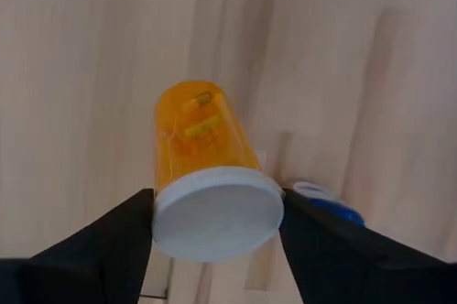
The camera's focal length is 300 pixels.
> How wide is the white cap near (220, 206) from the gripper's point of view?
Roughly 42 mm.
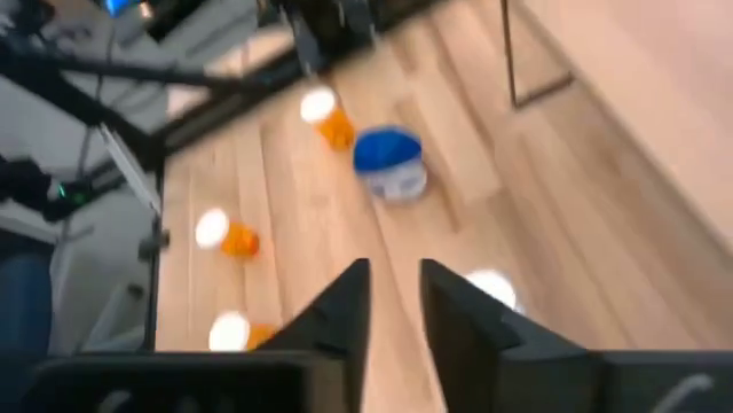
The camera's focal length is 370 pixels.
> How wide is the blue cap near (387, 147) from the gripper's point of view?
Roughly 38 mm.
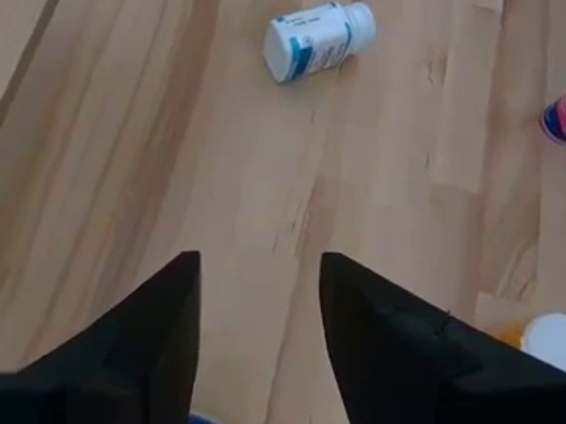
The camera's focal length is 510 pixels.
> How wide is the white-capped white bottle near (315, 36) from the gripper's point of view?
Roughly 48 mm.
